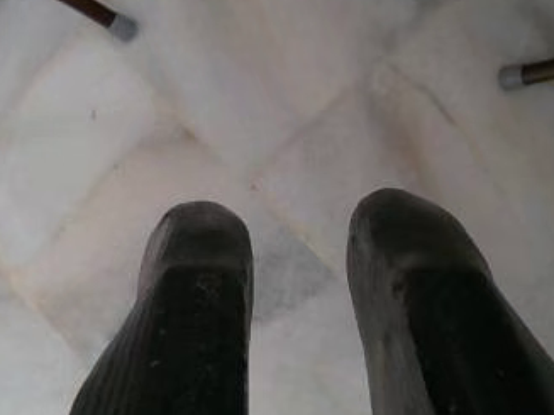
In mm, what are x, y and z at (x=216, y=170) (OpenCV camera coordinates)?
(-67, -40, 739)

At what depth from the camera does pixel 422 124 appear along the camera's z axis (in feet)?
2.431

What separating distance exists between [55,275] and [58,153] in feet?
0.448

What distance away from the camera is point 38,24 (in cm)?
79.9

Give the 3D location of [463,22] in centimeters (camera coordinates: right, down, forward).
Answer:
(21.0, -20.9, 77.9)

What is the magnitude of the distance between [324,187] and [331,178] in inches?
0.46

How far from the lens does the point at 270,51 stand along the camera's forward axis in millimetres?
770

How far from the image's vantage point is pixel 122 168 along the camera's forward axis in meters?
0.747

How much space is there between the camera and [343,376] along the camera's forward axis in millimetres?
683

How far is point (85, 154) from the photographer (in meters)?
0.755

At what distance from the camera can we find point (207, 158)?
74.3cm

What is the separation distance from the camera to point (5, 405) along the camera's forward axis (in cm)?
70.6

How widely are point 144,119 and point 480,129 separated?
36.5 cm

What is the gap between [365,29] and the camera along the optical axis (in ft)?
2.540

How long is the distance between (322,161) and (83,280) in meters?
0.284

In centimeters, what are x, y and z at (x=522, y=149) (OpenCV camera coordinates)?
(25.7, -6.1, 73.0)

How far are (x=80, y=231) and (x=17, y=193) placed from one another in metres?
0.087

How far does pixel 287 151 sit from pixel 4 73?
13.67 inches

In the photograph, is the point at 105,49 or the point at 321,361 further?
the point at 105,49
